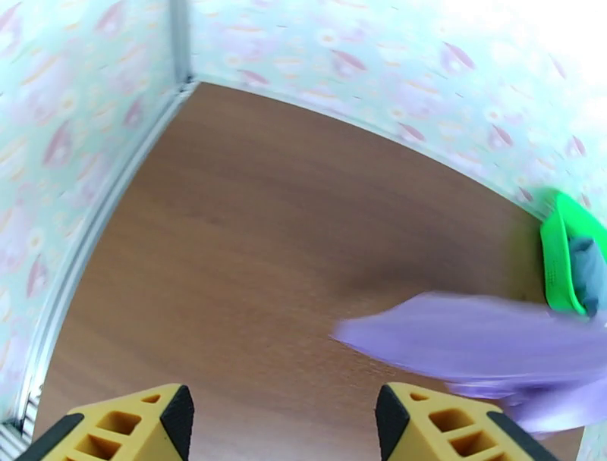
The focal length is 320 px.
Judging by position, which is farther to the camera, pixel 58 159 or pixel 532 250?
pixel 532 250

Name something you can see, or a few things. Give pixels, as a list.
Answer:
- purple shirt [485, 340]

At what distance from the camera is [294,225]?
443 mm

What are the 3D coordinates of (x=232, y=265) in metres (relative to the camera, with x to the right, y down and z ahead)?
(-0.074, 0.034, 0.406)

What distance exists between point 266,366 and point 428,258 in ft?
0.946

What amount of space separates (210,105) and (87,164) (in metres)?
0.236

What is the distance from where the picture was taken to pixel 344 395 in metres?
0.360

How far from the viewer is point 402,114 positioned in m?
0.532

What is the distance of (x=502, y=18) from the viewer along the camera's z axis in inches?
11.29

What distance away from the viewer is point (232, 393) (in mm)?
342

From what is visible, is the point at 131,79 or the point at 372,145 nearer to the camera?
the point at 131,79

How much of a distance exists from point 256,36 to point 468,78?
0.368 meters

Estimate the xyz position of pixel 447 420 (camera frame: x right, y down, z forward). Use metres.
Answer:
(0.042, 0.048, 0.066)

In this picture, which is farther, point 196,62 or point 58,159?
point 196,62

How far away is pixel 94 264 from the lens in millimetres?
371

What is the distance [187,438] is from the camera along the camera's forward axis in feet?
0.257

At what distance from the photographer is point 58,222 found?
14.56 inches

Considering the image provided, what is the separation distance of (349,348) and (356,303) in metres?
0.061
